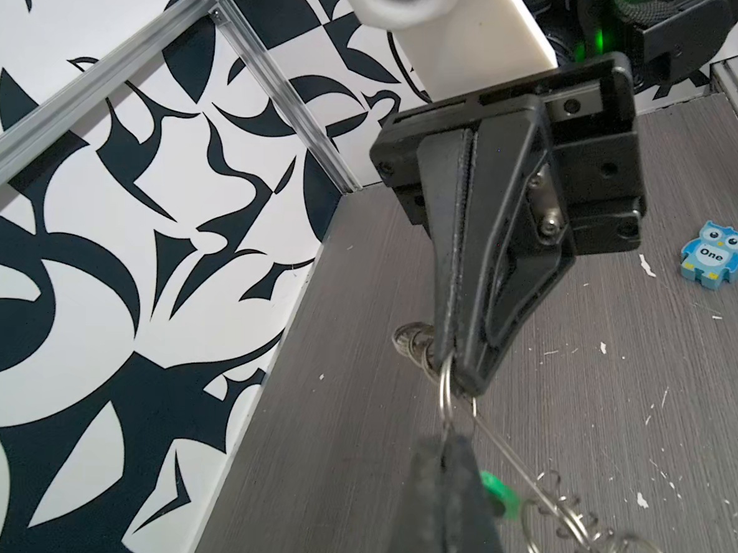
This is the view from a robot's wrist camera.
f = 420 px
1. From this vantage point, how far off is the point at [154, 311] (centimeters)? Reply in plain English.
About 62.2 centimeters.
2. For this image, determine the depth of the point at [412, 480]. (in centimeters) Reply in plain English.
Maybe 8.2 centimeters.
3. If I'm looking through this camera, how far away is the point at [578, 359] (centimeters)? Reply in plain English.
Maybe 44.0 centimeters.
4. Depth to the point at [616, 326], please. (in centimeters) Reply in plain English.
Estimated at 43.4 centimeters.
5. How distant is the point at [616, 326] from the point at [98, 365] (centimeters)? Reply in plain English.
Somewhere around 60.1 centimeters.
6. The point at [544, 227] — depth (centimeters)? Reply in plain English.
I'd say 14.5 centimeters.
